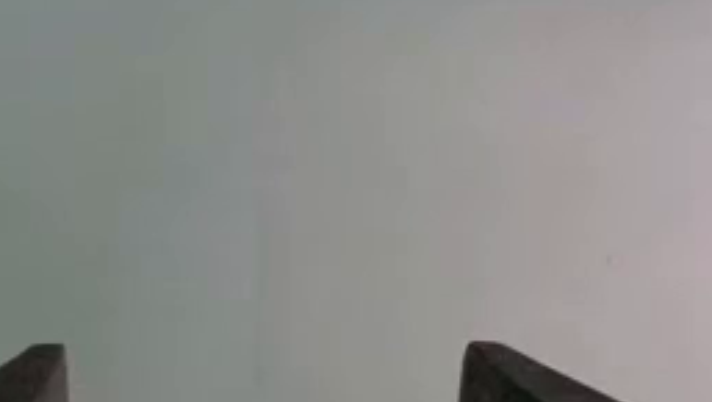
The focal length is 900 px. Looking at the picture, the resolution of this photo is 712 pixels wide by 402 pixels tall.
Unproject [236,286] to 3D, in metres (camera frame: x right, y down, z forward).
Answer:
(-0.030, 0.022, 0.224)

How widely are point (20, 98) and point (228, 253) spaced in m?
0.063

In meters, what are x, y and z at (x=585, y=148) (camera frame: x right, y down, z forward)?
(0.069, -0.016, 0.295)

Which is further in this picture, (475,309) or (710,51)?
(710,51)

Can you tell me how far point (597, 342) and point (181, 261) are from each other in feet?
0.438

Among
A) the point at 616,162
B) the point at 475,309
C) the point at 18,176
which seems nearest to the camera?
the point at 18,176

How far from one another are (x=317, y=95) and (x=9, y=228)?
0.091m

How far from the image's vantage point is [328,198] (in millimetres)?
243

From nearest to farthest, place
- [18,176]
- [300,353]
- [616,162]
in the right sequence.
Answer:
[18,176]
[300,353]
[616,162]

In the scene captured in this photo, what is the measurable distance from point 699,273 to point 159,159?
0.607 ft

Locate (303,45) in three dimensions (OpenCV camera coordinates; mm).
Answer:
(-15, -42, 247)

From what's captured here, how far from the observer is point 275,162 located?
0.236 m

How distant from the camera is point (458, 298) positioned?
0.849 ft

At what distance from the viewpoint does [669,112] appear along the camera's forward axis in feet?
1.039

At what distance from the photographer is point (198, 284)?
0.717 feet

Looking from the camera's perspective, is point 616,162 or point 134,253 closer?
point 134,253

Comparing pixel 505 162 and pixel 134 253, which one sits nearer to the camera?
pixel 134 253

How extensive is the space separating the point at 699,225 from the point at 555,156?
2.43 inches

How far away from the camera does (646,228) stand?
302 millimetres

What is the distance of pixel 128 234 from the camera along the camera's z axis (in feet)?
0.694

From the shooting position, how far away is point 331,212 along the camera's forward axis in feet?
0.795

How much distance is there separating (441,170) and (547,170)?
39mm

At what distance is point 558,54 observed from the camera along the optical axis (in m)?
0.296
